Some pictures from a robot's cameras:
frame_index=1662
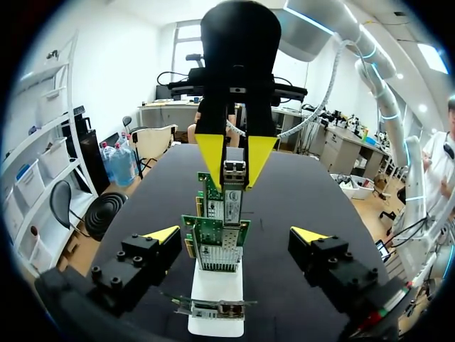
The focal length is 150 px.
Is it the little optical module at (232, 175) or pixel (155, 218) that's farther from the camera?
pixel (155, 218)

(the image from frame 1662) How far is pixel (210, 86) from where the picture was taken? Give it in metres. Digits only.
0.131

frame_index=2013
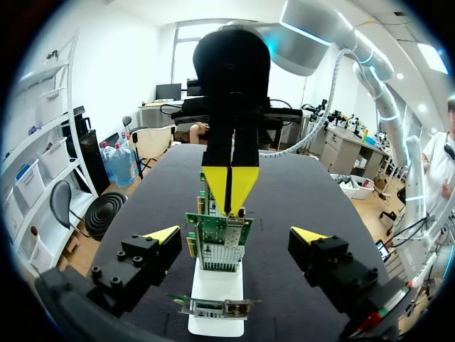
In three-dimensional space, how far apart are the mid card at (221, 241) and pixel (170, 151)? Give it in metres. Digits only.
0.516

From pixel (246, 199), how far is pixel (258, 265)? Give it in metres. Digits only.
0.184

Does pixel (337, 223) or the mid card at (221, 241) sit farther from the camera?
pixel (337, 223)

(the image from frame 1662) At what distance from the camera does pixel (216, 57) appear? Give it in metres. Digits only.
0.114

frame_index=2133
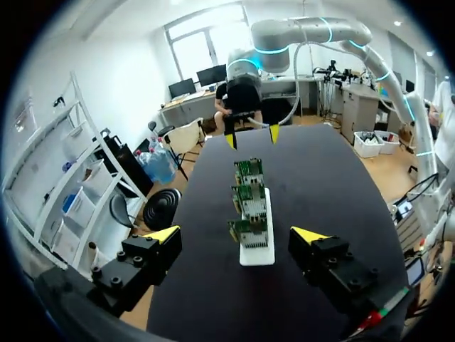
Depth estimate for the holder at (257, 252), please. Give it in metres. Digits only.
0.308

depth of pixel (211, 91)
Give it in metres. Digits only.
2.329

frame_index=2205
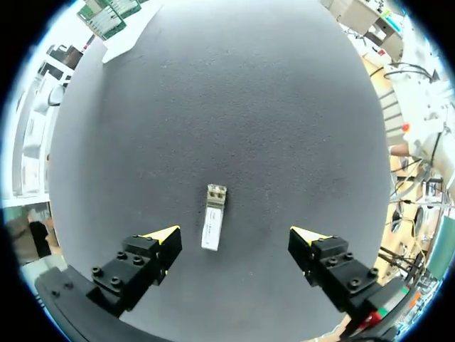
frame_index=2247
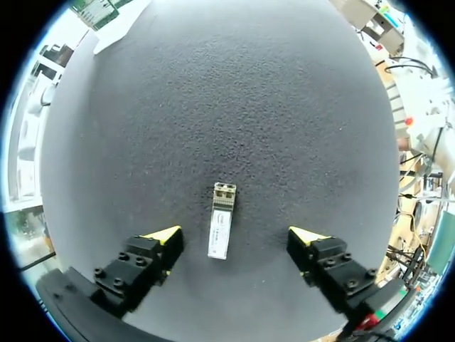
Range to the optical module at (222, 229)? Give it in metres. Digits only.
0.094

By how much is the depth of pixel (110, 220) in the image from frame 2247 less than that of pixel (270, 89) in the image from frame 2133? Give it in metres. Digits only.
2.342

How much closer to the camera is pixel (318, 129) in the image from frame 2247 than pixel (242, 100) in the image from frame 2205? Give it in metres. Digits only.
0.023

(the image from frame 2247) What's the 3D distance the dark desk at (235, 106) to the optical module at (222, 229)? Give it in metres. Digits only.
0.087

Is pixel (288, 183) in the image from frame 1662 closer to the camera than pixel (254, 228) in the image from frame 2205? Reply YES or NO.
NO

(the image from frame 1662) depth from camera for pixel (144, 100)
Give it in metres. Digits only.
2.254

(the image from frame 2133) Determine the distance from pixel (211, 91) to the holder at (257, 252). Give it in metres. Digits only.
2.640

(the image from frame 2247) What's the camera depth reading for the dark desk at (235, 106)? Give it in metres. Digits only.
0.103

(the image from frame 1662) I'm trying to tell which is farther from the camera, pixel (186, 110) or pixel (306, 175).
pixel (186, 110)

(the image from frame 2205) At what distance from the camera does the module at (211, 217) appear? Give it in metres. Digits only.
0.115

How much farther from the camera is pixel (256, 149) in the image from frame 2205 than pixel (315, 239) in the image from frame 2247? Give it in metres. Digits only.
0.046

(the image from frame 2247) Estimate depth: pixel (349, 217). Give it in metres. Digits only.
0.103

